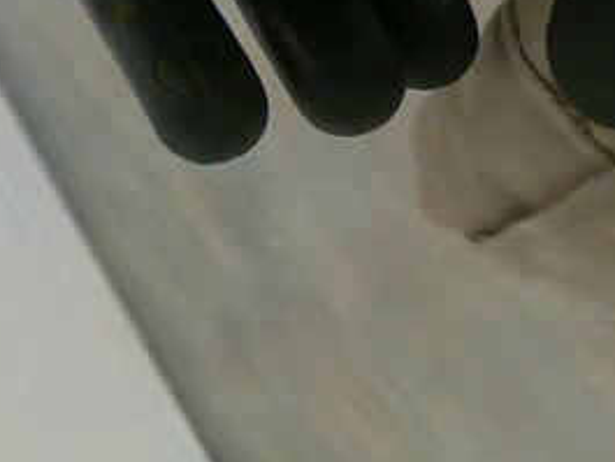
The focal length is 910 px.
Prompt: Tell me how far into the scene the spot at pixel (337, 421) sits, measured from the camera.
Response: Approximately 0.620 meters

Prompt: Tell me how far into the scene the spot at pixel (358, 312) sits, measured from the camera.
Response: Approximately 0.612 meters

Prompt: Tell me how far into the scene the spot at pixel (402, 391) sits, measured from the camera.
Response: Approximately 0.606 meters

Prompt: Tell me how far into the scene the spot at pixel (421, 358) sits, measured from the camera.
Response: Approximately 0.601 meters

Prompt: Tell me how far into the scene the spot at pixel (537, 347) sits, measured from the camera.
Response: Approximately 0.578 meters

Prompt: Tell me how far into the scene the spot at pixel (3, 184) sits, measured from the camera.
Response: Approximately 0.652 meters

